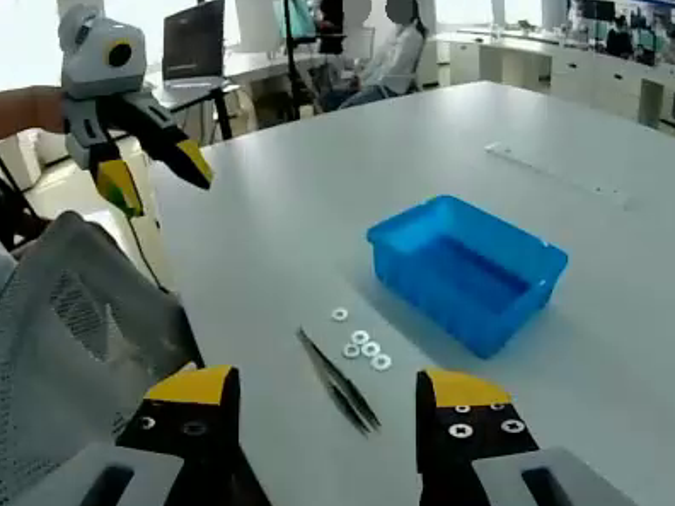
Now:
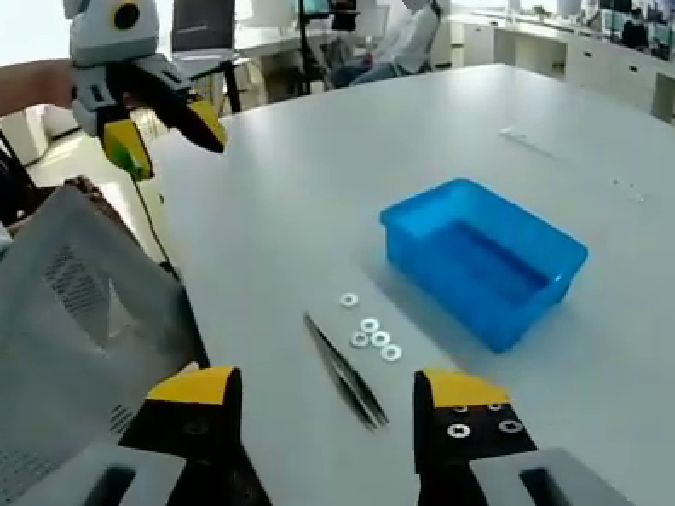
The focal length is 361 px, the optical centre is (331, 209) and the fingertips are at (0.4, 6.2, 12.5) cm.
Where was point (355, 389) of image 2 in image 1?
[348, 396]
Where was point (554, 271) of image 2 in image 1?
[537, 278]
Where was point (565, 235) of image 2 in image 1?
[545, 244]
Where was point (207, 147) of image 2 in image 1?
[194, 183]
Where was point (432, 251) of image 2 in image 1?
[418, 265]
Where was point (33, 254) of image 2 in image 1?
[37, 277]
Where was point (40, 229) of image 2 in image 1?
[42, 253]
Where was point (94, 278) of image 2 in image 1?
[94, 305]
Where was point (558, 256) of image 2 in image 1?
[539, 264]
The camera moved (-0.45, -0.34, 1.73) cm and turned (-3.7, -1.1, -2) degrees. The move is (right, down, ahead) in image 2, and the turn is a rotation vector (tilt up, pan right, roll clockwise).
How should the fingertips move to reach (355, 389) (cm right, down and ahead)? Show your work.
In image 1: (348, 396)
Lens distortion: too large to triangulate
Estimated depth: about 23.8 cm
Right of the camera: about 1.7 cm
Down from the camera: about 13.0 cm
From the fingertips = (right, down, depth) - fingertips = (1.7, 13.0, 23.8) - (0.4, 6.2, 12.5) = (1.3, 6.8, 11.3) cm
Would the fingertips close on that exact spot? no
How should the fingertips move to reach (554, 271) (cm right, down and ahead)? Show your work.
In image 1: (537, 278)
Lens distortion: too large to triangulate
Estimated depth: about 29.0 cm
Right of the camera: about 21.0 cm
Down from the camera: about 5.9 cm
From the fingertips = (right, down, depth) - fingertips = (21.0, 5.9, 29.0) - (0.4, 6.2, 12.5) = (20.6, -0.3, 16.5) cm
Would the fingertips close on that exact spot? no
